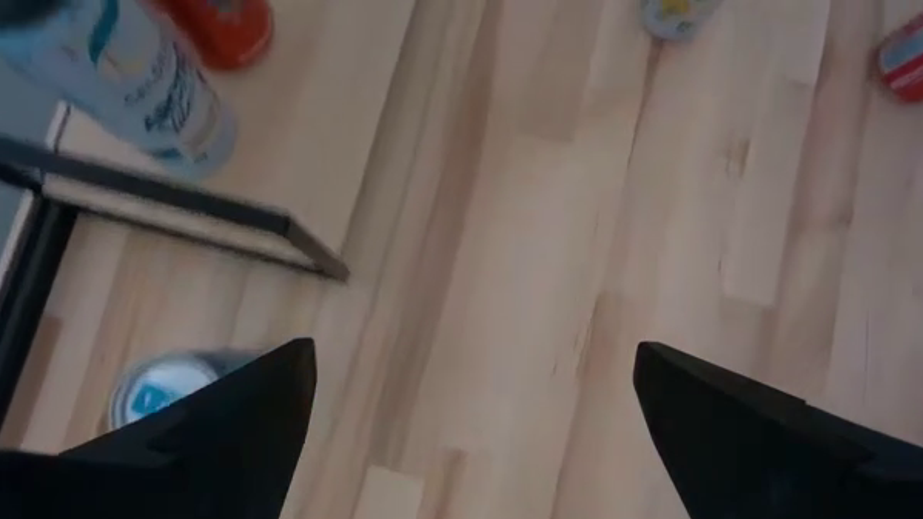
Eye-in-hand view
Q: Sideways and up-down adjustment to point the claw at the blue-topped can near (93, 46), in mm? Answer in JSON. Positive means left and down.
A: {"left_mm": 146, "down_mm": -76}
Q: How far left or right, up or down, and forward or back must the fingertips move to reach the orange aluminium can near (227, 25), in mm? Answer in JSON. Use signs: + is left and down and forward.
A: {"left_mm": 137, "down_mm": -98, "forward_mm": 224}
